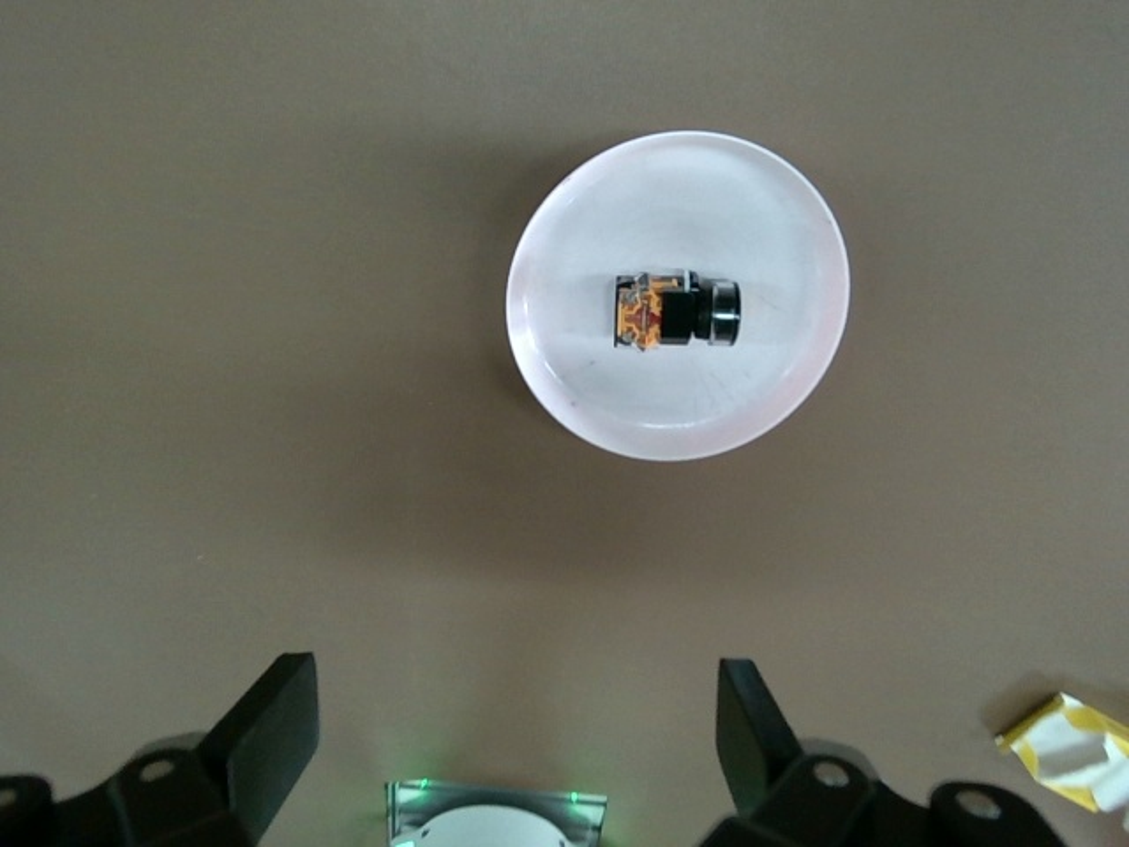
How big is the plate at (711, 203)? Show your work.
True span ≈ 18.4 cm
Edges: (507, 295), (847, 295)
Span in pixels = 847 - 507 = 340 px
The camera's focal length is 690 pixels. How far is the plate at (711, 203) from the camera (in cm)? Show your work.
Depth = focal length · true span / span in pixels = 690 · 18.4 / 340 = 37.3 cm
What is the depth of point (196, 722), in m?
0.561
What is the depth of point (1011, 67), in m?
0.329
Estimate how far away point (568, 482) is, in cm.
44.5
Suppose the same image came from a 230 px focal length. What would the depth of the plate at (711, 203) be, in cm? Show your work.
Depth = focal length · true span / span in pixels = 230 · 18.4 / 340 = 12.4 cm
